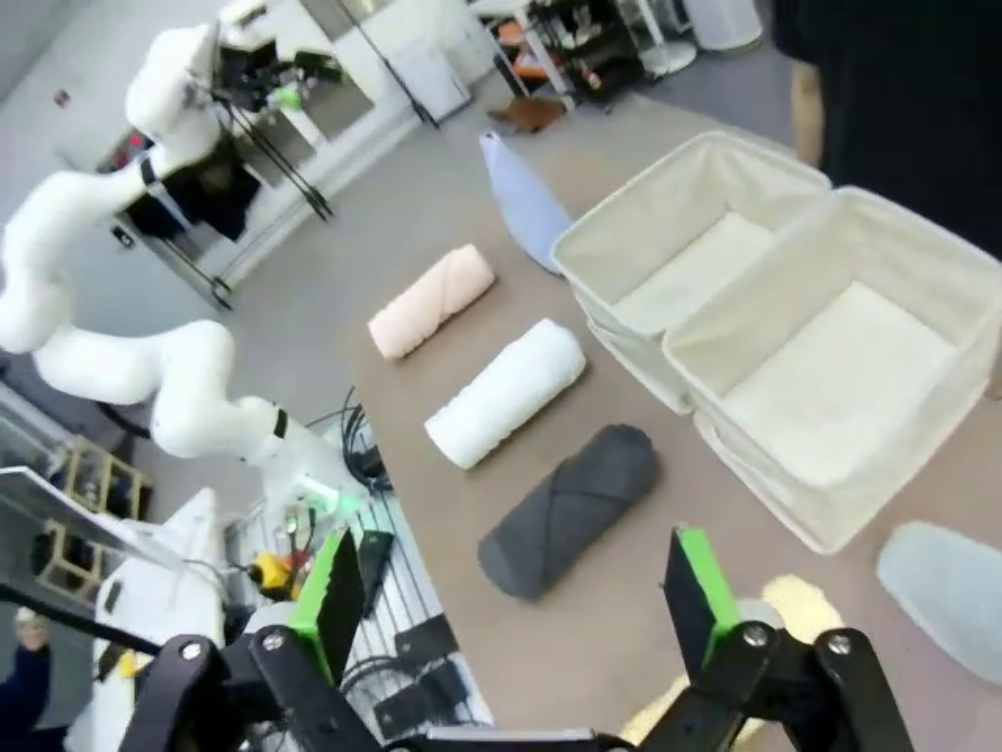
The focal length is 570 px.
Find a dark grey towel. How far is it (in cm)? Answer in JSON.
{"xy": [597, 484], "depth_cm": 53.6}
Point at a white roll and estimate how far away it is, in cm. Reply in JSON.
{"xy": [540, 364], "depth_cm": 66.8}
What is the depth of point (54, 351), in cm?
65.9
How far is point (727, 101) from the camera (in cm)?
237.7
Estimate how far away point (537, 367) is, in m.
0.67
